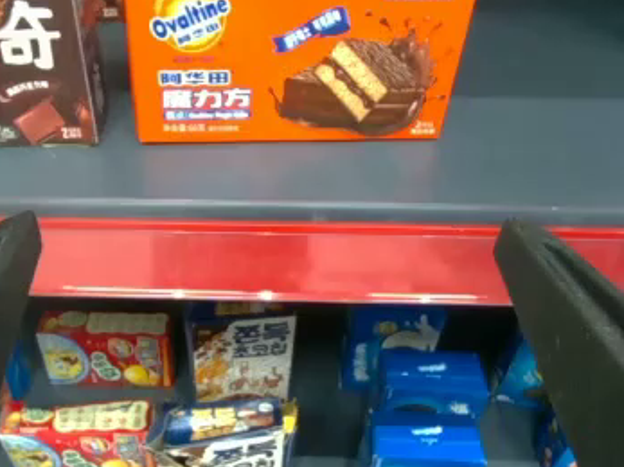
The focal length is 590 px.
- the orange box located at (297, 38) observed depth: 12.2 inches
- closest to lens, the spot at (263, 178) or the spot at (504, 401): The spot at (263, 178)
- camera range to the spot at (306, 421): 25.9 inches
